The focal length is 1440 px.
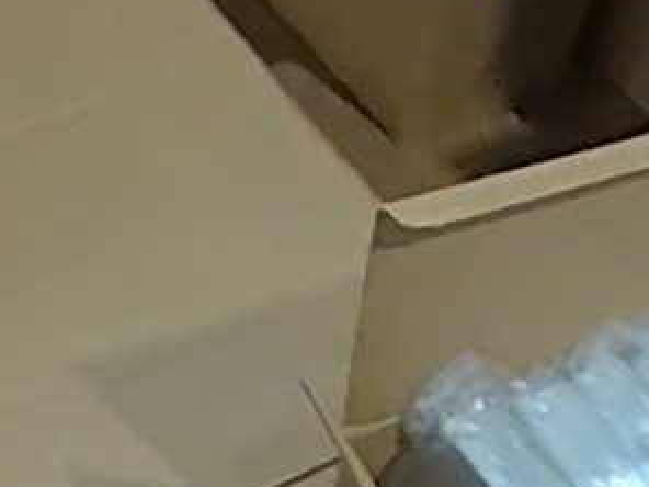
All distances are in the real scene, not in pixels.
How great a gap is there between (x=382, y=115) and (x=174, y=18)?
0.354ft

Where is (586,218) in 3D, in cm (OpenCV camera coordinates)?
(7.4, -0.7, 42.0)

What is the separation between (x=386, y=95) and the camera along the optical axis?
0.681 m

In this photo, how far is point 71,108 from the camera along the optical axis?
2.163 feet

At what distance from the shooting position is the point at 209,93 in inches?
26.39

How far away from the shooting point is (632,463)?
440 millimetres

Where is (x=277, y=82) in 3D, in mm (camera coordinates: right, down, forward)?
(-23, -75, 678)

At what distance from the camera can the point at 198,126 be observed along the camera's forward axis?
67.6 centimetres

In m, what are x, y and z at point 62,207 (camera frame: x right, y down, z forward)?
(-0.124, -0.017, 0.676)

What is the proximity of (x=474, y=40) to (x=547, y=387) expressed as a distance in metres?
0.235

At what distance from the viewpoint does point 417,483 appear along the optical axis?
447 mm

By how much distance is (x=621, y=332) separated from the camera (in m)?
0.464

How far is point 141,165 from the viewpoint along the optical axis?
675 mm

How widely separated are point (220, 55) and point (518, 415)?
0.287 m

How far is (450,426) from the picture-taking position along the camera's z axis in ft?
1.440
